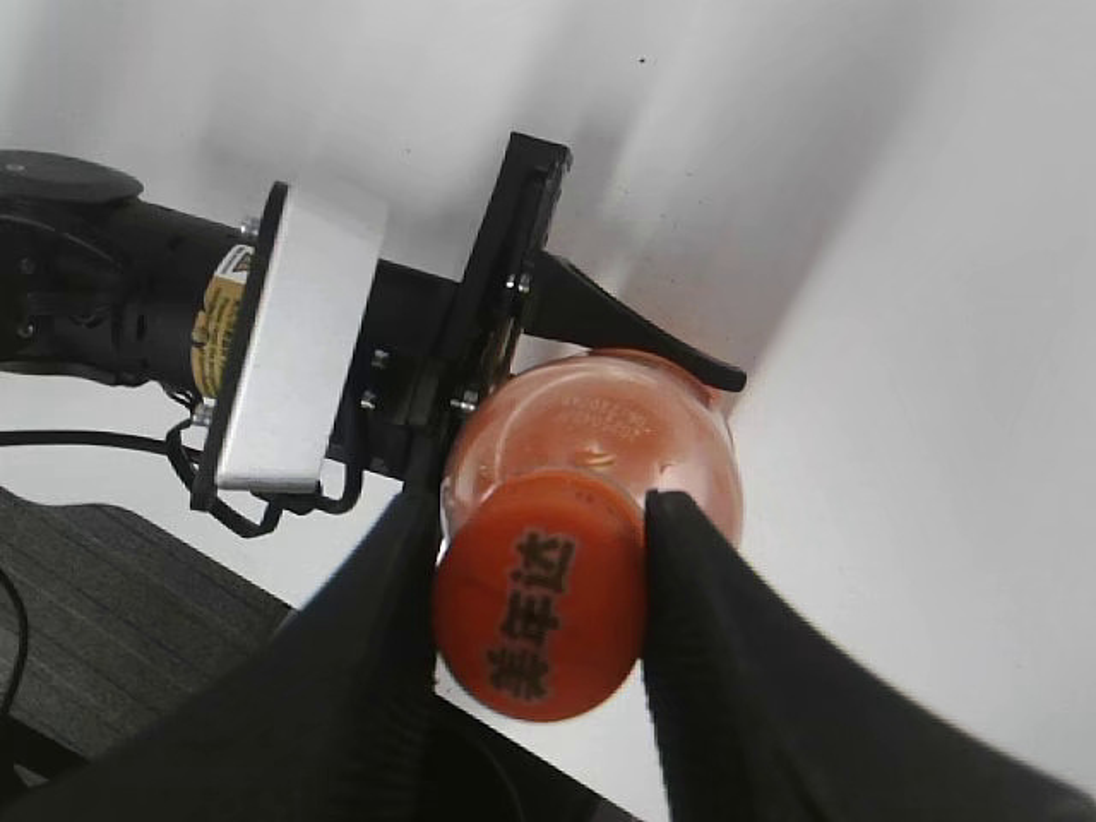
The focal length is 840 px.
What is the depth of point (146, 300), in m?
0.253
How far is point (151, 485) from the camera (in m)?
0.400
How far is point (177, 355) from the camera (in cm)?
25.7
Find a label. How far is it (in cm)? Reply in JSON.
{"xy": [214, 324], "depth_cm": 25.0}
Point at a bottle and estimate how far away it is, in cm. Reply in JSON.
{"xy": [610, 449], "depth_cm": 14.6}
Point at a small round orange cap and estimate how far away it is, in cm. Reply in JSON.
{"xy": [538, 586], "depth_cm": 10.6}
